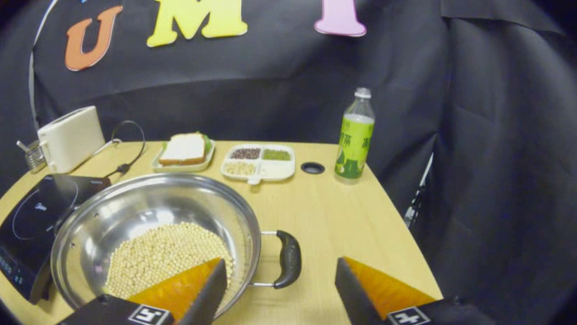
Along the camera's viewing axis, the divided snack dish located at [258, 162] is 50.2 centimeters out.
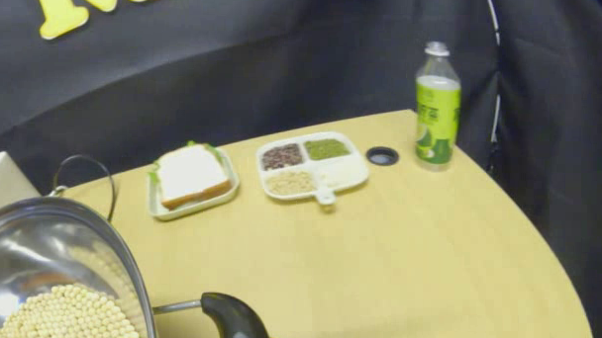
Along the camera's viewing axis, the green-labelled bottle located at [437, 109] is 41.9 centimeters out.
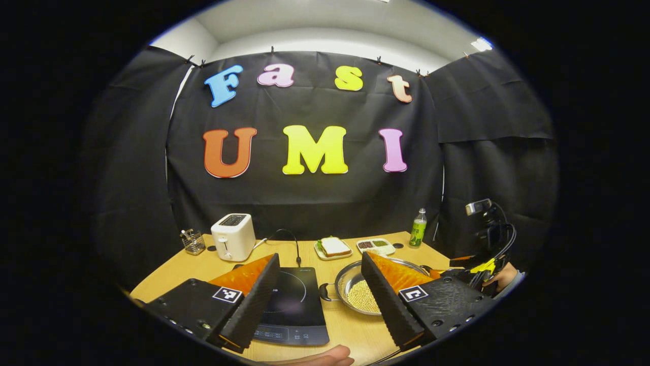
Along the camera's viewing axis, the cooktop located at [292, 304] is 27.2 centimeters out.
